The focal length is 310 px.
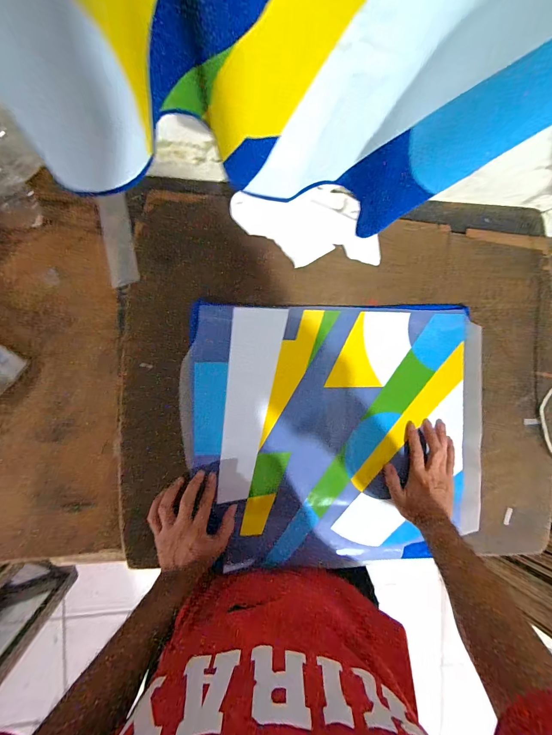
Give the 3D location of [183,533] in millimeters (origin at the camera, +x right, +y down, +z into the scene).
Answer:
(-137, 245, 456)

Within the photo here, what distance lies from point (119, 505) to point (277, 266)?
464mm

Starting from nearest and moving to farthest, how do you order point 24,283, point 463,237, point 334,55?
point 334,55
point 24,283
point 463,237

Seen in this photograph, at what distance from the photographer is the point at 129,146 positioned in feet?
0.74

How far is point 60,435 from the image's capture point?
0.48 meters

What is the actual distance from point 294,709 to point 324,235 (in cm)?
57.9

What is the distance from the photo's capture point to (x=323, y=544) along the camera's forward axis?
53.1 cm

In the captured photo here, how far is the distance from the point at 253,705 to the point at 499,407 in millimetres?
615

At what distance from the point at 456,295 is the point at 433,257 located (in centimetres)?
8.5

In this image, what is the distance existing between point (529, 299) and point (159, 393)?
698 millimetres

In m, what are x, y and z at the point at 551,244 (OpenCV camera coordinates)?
(0.530, -0.238, 0.596)

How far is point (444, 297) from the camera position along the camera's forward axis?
22.97 inches

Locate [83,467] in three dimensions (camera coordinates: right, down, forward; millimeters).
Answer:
(-303, 157, 488)

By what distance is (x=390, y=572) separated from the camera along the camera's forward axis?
3.301 ft

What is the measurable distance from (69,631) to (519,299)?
179.1cm

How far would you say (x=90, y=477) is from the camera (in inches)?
19.22

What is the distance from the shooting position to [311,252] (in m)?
0.53

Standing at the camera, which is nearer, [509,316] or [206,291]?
[206,291]

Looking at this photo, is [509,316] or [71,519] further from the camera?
[509,316]

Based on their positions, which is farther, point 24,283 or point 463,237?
point 463,237

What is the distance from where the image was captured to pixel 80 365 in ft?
1.59

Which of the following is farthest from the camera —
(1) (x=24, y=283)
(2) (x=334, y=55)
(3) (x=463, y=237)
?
(3) (x=463, y=237)

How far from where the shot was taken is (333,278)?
54.3cm
